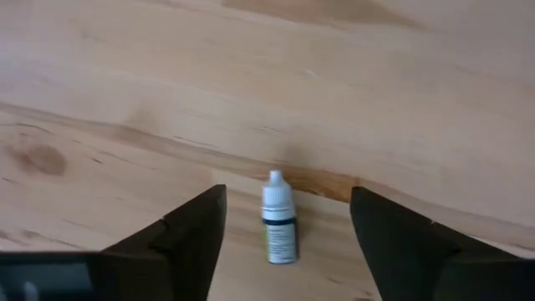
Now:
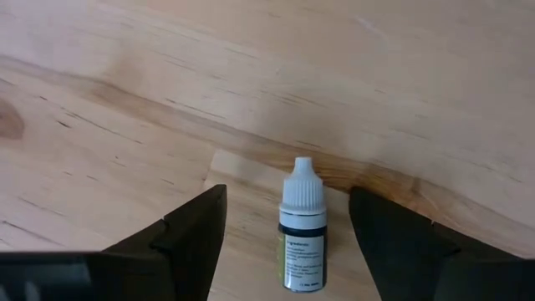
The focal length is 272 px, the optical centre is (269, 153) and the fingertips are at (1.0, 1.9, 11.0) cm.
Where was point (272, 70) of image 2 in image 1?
[249, 111]
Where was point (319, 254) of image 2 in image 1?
[292, 237]
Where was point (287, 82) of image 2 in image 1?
[260, 118]
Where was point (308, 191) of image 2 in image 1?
[281, 194]
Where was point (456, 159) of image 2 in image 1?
[382, 162]
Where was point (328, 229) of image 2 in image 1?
[298, 219]
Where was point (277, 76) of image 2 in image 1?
[252, 115]
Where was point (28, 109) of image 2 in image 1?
[67, 151]
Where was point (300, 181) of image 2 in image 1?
[274, 187]
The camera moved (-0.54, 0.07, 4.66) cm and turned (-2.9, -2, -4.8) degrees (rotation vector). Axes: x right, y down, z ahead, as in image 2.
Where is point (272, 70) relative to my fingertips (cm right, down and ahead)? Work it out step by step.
Same point in image 1: (249, 111)
Lens distortion: small
Without the rotation = (249, 111) rotated by (2.9, 2, 4.8) degrees = (263, 96)
Disparity in y = 96 - 70 = 26 px
Pixels from centre = 96 - 153 = -57 px
Depth = (focal length * move down - pixels from centre * move ahead) / disparity = (272 * 0.07 - (-57) * 4.66) / 26 = (19.04 - (-265.62)) / 26 = 284.66 / 26 = 10.9 cm
Right of the camera = (x - centre x) * depth / focal length = (272 - 269) * 10.9 / 272 = 0.1 cm
Down from the camera = (y - centre y) * depth / focal length = (70 - 153) * 10.9 / 272 = -3.3 cm
Offset = (right, down, depth) - fingertips = (0.1, -3.3, 10.9) - (1.0, 1.9, 11.0) = (-0.9, -5.2, -0.1) cm
Between the fingers? no
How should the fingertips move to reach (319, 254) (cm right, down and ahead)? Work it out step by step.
Same point in image 1: (292, 237)
Lens distortion: small
Without the rotation = (292, 237) rotated by (2.9, 2, 4.8) degrees = (295, 224)
Disparity in y = 224 - 254 = -30 px
Pixels from centre = 224 - 153 = 71 px
Depth = (focal length * move down - pixels from centre * move ahead) / disparity = (272 * 0.07 - 71 * 4.66) / (-30) = (19.04 - 330.86) / (-30) = -311.82 / (-30) = 10.4 cm
Right of the camera = (x - centre x) * depth / focal length = (319 - 269) * 10.4 / 272 = 1.9 cm
Down from the camera = (y - centre y) * depth / focal length = (254 - 153) * 10.4 / 272 = 3.9 cm
Offset = (right, down, depth) - fingertips = (1.9, 3.9, 10.4) - (1.0, 1.9, 11.0) = (0.9, 2.0, -0.6) cm
Between the fingers? maybe
